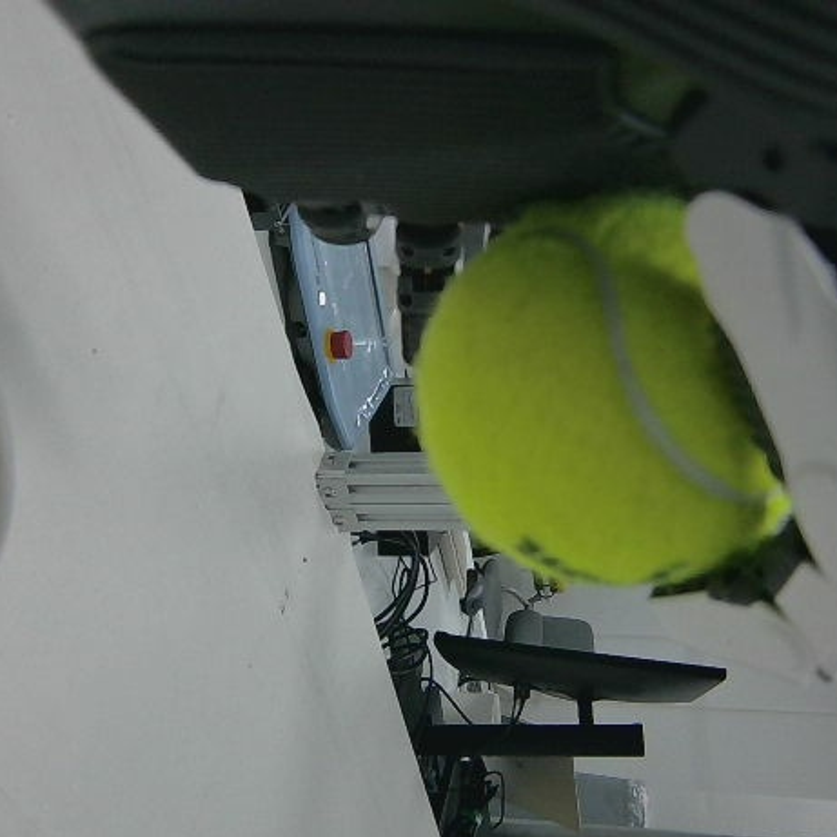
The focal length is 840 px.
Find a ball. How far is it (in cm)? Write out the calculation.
Pixel: (587, 436)
Edges: (516, 222), (643, 582)
Apparent size = sqrt((643 - 516)^2 + (582 - 222)^2) = 382 px
Real size ≈ 5.6 cm
Depth = focal length * real size / apparent size = 840 * 5.6 / 382 = 12.3 cm
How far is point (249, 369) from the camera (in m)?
0.567
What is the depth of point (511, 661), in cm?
107.8
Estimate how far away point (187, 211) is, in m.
0.491
